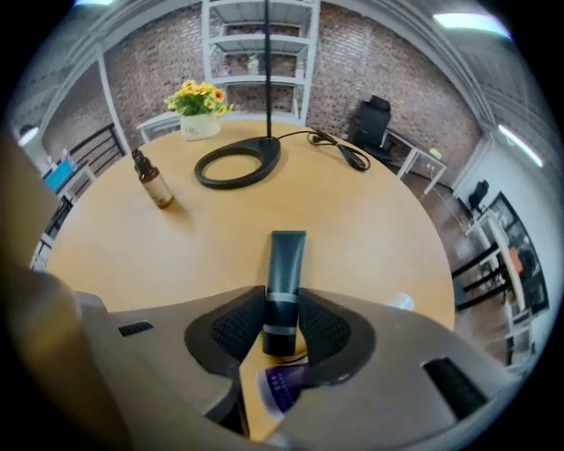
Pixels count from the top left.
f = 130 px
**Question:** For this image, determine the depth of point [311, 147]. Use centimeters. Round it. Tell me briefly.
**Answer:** Point [311, 147] has a depth from the camera of 34 centimeters.

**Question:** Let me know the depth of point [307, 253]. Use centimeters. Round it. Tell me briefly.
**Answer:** Point [307, 253] sits 15 centimeters from the camera.

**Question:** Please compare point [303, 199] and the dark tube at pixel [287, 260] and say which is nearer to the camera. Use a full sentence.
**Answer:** From the camera's viewpoint, the closer of point [303, 199] and the dark tube at pixel [287, 260] is the dark tube at pixel [287, 260].

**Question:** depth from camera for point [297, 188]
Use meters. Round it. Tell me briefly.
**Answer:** In camera coordinates, point [297, 188] has a depth of 0.22 meters.

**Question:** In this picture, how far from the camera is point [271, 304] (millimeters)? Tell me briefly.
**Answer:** Measured from the camera, point [271, 304] is 106 millimeters away.

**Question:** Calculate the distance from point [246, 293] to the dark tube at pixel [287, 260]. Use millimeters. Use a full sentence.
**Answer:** A string stretched from point [246, 293] to the dark tube at pixel [287, 260] would measure 47 millimeters.

